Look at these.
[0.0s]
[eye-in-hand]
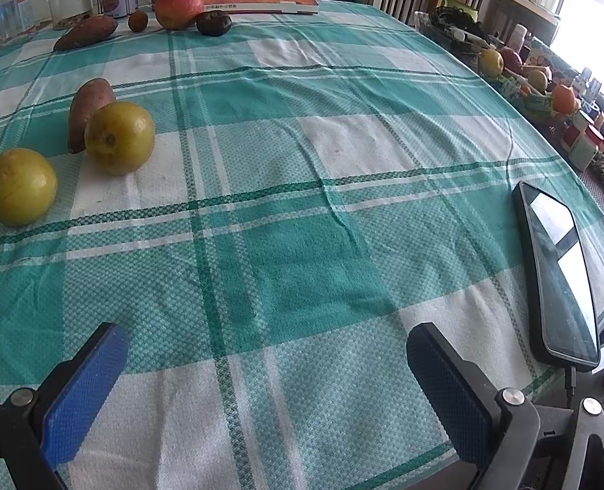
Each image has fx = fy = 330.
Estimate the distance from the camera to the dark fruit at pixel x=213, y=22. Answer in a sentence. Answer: The distance between the camera and the dark fruit at pixel x=213, y=22 comes out to 340 millimetres.
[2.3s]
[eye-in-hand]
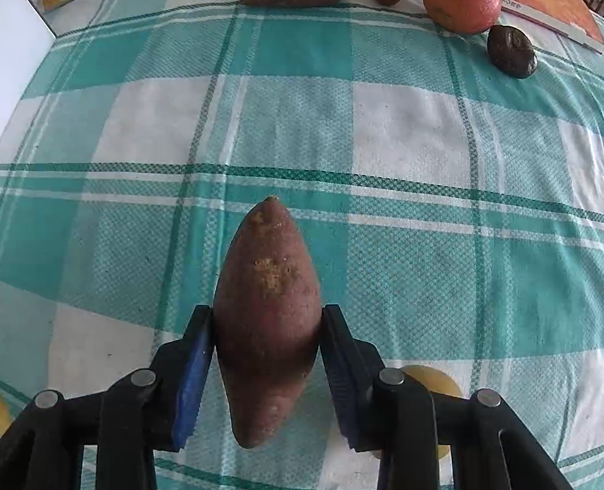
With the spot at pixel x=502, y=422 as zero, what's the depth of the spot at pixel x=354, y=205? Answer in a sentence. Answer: The depth gap between the spot at pixel x=502, y=422 and the farther spot at pixel x=354, y=205 is 115 millimetres.
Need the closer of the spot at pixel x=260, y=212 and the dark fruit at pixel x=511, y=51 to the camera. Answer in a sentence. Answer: For the spot at pixel x=260, y=212 versus the dark fruit at pixel x=511, y=51, closer to the camera is the spot at pixel x=260, y=212.
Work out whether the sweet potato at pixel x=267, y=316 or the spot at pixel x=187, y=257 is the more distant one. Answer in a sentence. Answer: Between the sweet potato at pixel x=267, y=316 and the spot at pixel x=187, y=257, the more distant from the lens is the spot at pixel x=187, y=257.
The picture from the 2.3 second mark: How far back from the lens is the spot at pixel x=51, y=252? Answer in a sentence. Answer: The picture puts the spot at pixel x=51, y=252 at a depth of 173 millimetres.
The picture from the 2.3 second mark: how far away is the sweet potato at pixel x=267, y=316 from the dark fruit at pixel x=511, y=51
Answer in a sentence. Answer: The dark fruit at pixel x=511, y=51 and the sweet potato at pixel x=267, y=316 sit about 257 millimetres from each other.
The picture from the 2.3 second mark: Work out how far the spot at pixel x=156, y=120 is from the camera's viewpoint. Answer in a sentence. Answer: The distance between the lens and the spot at pixel x=156, y=120 is 197 millimetres.
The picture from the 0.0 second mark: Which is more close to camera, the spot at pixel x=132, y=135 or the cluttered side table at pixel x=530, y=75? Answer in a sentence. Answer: In the comparison between the spot at pixel x=132, y=135 and the cluttered side table at pixel x=530, y=75, the closer to the camera is the spot at pixel x=132, y=135.
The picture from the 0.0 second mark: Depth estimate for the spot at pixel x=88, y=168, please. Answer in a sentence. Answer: The spot at pixel x=88, y=168 is at a depth of 194 millimetres.
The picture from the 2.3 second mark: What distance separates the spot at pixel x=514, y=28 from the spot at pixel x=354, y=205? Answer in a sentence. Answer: The spot at pixel x=354, y=205 lies at a distance from the spot at pixel x=514, y=28 of about 211 millimetres.
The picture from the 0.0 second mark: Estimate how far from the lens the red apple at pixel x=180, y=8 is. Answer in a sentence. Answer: Looking through the camera, the red apple at pixel x=180, y=8 is about 321 millimetres away.
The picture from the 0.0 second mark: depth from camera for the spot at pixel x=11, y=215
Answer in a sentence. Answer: The picture puts the spot at pixel x=11, y=215 at a depth of 140 millimetres.
